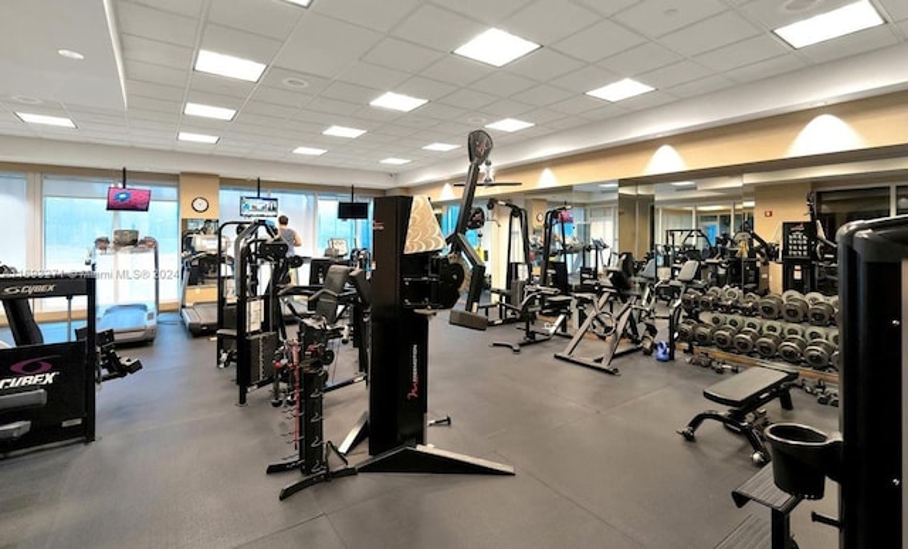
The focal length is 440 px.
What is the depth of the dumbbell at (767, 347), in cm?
494.9
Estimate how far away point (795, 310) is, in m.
4.910
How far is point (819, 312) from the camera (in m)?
4.723
